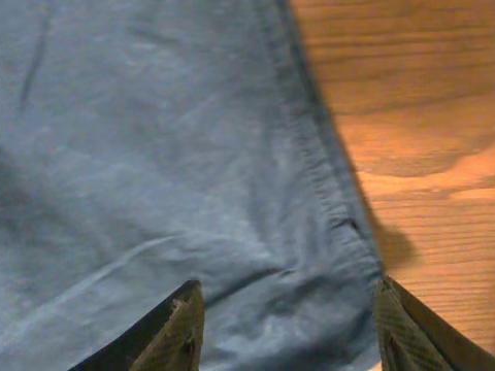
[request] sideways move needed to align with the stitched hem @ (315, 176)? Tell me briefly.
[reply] Looks like 15mm right.
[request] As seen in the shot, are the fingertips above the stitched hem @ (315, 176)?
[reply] No.
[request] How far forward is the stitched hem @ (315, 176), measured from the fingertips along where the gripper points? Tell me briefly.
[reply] About 96mm.
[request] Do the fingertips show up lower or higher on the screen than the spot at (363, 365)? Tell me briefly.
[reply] The fingertips are higher in the shot.
